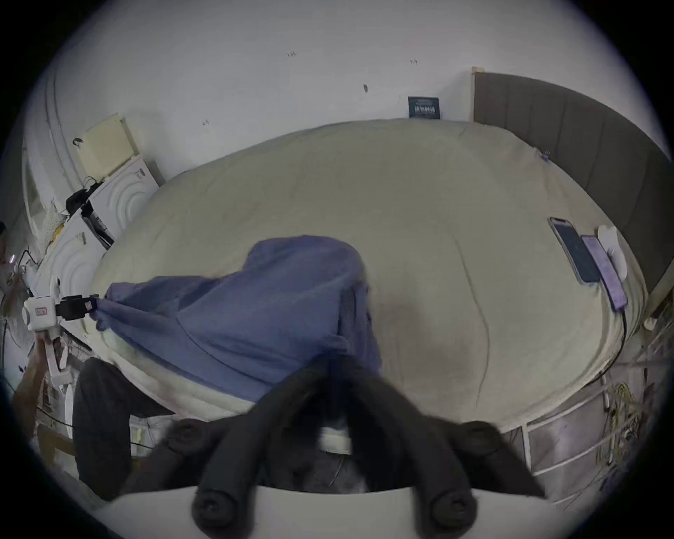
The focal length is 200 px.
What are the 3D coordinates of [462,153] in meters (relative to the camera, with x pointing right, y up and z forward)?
(0.316, 0.295, 0.383)

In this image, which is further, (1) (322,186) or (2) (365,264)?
(1) (322,186)

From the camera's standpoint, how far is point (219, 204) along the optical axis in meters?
0.427

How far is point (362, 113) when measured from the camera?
2.773ft

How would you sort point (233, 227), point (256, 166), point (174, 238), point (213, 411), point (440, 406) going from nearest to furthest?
point (440, 406) < point (213, 411) < point (233, 227) < point (174, 238) < point (256, 166)

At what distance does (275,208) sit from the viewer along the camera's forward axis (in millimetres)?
346

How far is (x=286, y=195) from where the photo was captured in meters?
0.368

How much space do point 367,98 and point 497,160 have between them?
2.615 feet

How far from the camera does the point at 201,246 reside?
1.068 feet

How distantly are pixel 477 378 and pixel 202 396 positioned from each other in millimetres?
287

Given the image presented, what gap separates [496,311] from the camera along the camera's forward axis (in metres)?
0.161

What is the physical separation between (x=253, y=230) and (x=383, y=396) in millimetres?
319

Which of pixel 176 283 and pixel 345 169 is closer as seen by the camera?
pixel 176 283

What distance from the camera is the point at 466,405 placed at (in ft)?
0.395

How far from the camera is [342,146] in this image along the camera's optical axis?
1.699ft

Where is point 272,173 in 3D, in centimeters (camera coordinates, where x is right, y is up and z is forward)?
(-17.1, 25.8, 47.4)

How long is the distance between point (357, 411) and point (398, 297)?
0.144 meters

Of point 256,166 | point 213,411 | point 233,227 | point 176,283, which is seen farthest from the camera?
point 256,166

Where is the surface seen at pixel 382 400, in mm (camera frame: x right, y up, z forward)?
(17, -49, 64)

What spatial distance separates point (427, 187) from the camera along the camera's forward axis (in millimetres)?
307

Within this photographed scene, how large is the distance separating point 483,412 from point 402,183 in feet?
1.147

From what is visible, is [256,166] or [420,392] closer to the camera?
[420,392]

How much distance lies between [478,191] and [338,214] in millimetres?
258
